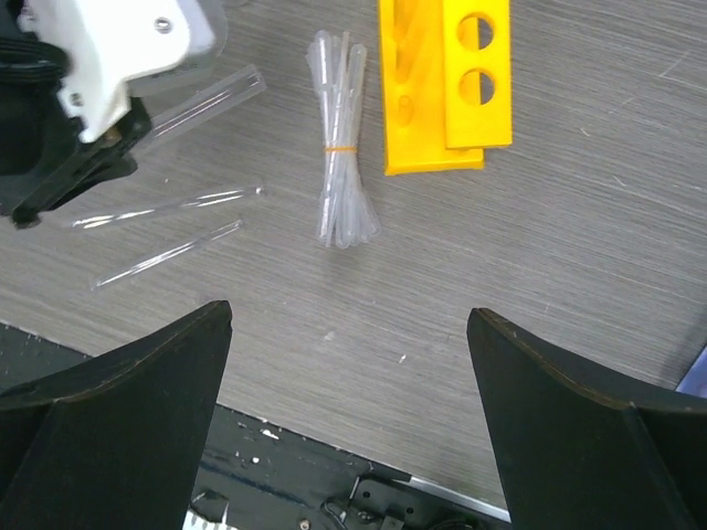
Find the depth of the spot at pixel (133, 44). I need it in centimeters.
Roughly 16.5 centimeters.
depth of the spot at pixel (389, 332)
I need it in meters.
Somewhere near 0.365 meters.
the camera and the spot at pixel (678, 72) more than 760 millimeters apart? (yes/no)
no
